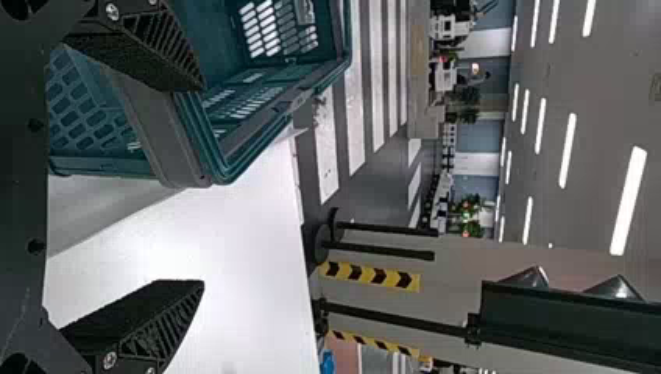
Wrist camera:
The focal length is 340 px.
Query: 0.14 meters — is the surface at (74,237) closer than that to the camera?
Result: no
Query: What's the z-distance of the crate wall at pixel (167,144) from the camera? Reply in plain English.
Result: Its depth is about 0.19 meters.
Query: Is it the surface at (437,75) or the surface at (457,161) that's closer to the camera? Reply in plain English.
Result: The closer one is the surface at (437,75).
